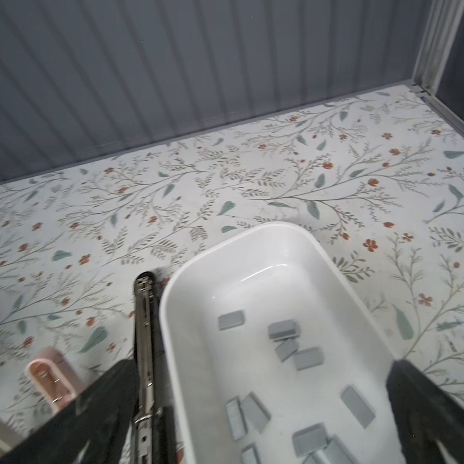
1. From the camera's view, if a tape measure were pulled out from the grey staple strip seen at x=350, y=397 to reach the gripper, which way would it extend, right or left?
Left.
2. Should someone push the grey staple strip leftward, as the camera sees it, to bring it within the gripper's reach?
Yes.
